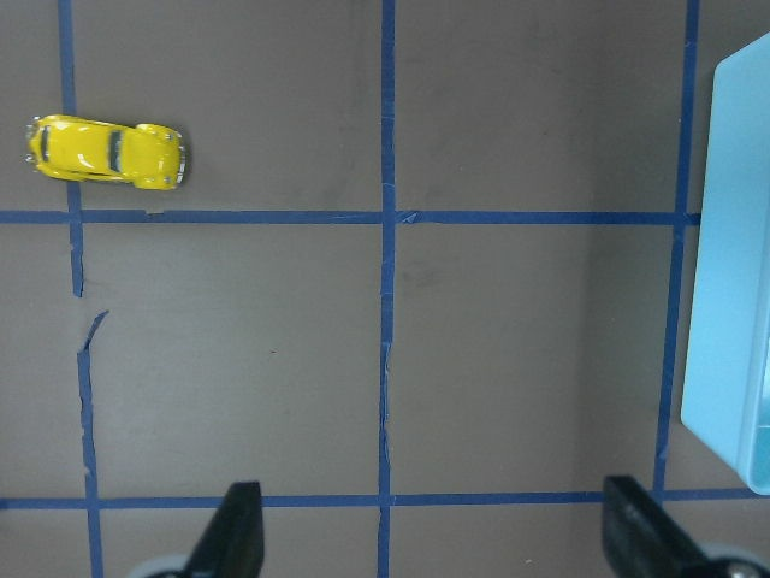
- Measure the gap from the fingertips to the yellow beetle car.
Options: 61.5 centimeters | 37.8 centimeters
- 37.8 centimeters
